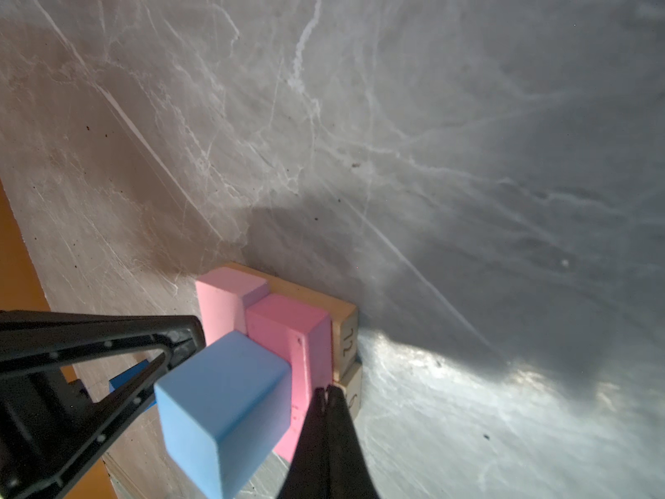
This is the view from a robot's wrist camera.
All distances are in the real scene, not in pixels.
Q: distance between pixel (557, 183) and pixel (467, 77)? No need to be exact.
33 mm
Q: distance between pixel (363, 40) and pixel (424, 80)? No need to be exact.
23 mm
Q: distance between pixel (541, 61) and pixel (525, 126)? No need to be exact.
13 mm
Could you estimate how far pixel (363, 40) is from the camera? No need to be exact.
83 mm
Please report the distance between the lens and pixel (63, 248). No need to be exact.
312 mm
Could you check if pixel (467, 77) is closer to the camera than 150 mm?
Yes
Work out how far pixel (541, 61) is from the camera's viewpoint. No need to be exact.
64 mm
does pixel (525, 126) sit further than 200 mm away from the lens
No
